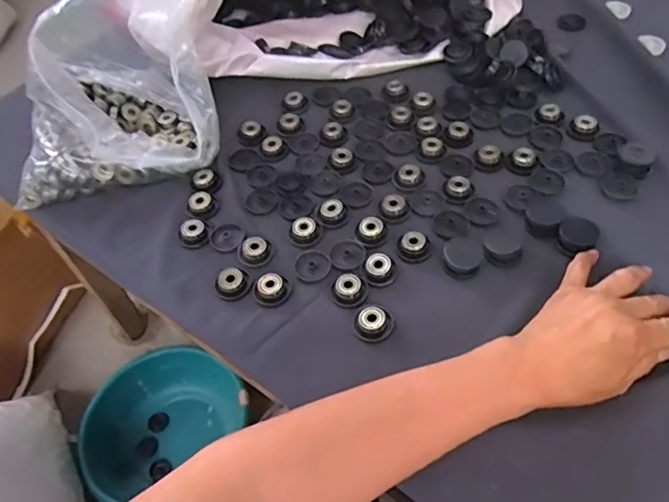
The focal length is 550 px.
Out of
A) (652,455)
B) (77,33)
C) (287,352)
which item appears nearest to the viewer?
(652,455)

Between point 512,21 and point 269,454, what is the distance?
62.5cm

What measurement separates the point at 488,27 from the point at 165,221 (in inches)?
18.15

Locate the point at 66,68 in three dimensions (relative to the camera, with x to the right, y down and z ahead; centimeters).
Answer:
(-28.7, -19.5, 59.0)

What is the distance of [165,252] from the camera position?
53.9cm

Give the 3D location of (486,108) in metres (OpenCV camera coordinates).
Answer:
(0.173, -0.162, 0.626)

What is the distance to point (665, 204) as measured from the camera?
519 mm

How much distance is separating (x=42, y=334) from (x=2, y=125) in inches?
17.80

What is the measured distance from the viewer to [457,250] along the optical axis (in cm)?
48.3

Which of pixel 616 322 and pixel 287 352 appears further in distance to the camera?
pixel 287 352

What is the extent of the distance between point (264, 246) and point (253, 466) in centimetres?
24.3

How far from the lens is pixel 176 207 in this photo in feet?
1.870

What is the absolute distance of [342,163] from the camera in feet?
1.911

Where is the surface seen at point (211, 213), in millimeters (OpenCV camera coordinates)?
(-124, -38, 556)

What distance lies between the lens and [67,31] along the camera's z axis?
0.677m

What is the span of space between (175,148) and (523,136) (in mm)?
371

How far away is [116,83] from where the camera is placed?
0.665 metres

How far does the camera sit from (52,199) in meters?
0.582

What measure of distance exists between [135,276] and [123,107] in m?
0.234

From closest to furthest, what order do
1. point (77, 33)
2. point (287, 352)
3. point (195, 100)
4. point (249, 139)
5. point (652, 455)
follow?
1. point (652, 455)
2. point (287, 352)
3. point (195, 100)
4. point (249, 139)
5. point (77, 33)

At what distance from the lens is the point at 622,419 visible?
1.295 ft

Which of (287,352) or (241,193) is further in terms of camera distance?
(241,193)
